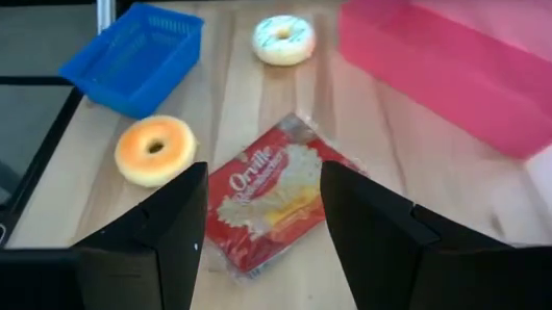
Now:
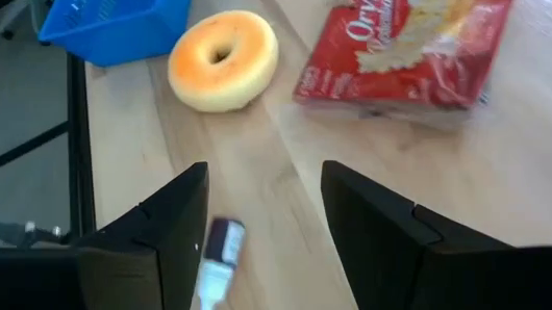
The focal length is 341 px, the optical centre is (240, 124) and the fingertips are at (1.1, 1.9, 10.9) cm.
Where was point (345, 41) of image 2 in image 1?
[225, 183]
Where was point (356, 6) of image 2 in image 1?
[246, 165]
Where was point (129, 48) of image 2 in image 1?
[114, 101]
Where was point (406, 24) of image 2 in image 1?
[264, 195]
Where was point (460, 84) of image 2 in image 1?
[247, 255]
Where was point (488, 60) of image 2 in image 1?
[279, 249]
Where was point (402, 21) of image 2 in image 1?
[263, 191]
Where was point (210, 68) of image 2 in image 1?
[142, 154]
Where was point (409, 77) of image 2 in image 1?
[226, 233]
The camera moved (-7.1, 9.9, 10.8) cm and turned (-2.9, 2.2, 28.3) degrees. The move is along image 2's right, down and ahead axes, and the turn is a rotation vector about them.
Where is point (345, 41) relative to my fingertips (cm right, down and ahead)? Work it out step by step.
Match in image 1: (225, 183)
Lens distortion: small
Corrected for the turn = (225, 183) rotated by (2.9, -2.2, -28.3) degrees = (238, 169)
Shift in y = 169 - 41 = 128 px
Pixels from centre = 169 - 124 = 45 px
Depth = (focal length × move down - pixels from centre × move ahead) / shift = (341 × 9.9 - 45 × 10.8) / 128 = (3375.9 - 486) / 128 = 2889.9 / 128 = 22.6 cm
Right of the camera = (x - centre x) × depth / focal length = (345 - 240) × 22.6 / 341 = 7.0 cm
Down from the camera = (y - centre y) × depth / focal length = (41 - 124) × 22.6 / 341 = -5.5 cm
From the fingertips = (right, down, depth) - fingertips = (7.0, -5.5, 22.6) - (1.1, 1.9, 10.9) = (5.9, -7.4, 11.7) cm
Between the fingers? no
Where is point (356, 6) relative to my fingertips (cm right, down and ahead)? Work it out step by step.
Match in image 1: (246, 165)
Lens distortion: small
Corrected for the turn = (246, 165) rotated by (2.9, -2.2, -28.3) degrees = (248, 144)
Shift in y = 144 - 6 = 138 px
Pixels from centre = 144 - 124 = 20 px
Depth = (focal length × move down - pixels from centre × move ahead) / shift = (341 × 9.9 - 20 × 10.8) / 138 = (3375.9 - 216) / 138 = 3159.9 / 138 = 22.9 cm
Right of the camera = (x - centre x) × depth / focal length = (356 - 240) × 22.9 / 341 = 7.8 cm
Down from the camera = (y - centre y) × depth / focal length = (6 - 124) × 22.9 / 341 = -7.9 cm
From the fingertips = (right, down, depth) - fingertips = (7.8, -7.9, 22.9) - (1.1, 1.9, 10.9) = (6.7, -9.8, 12.0) cm
Between the fingers? no
